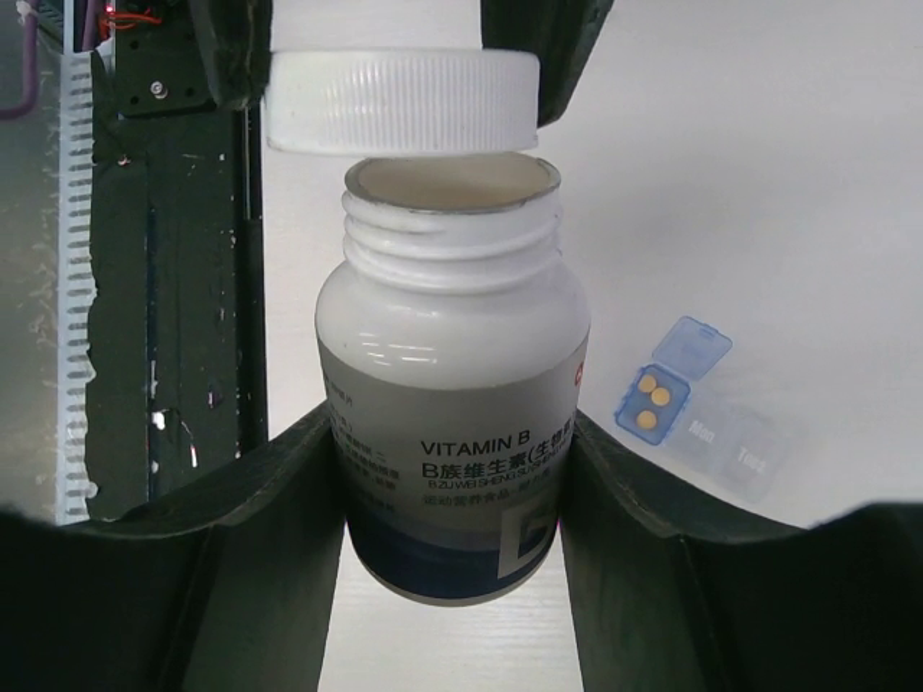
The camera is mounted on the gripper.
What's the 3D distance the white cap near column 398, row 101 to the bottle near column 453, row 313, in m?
0.032m
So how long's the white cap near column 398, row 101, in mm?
35mm
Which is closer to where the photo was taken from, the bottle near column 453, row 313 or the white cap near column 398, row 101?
the white cap
